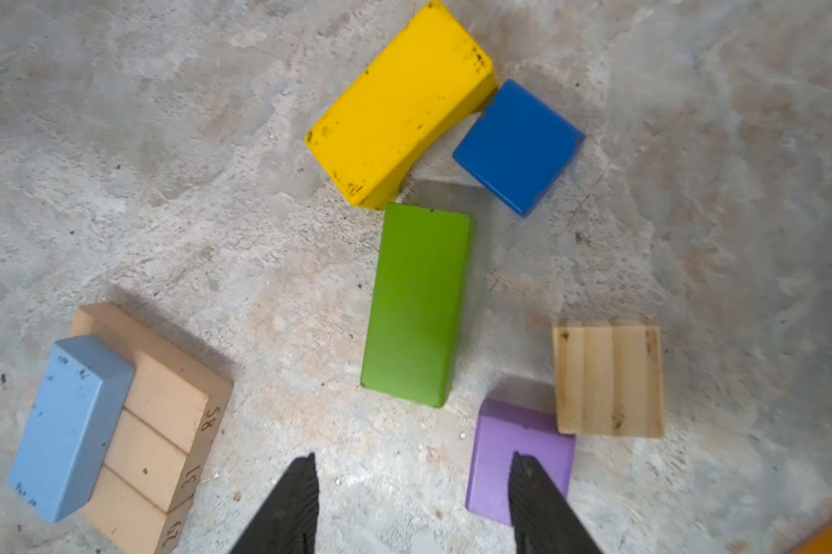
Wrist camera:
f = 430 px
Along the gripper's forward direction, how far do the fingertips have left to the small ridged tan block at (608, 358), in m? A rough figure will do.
approximately 0.04 m
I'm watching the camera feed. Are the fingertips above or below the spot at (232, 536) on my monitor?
above
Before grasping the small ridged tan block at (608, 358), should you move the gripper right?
yes
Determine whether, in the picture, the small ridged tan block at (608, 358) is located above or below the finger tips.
above
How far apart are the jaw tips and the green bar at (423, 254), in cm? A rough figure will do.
approximately 7 cm
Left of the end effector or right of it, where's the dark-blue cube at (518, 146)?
right
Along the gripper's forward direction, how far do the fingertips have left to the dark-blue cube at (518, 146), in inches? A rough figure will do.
approximately 3 in
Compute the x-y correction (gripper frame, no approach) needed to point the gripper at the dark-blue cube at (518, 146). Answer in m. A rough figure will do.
right 0.03 m, then up 0.05 m
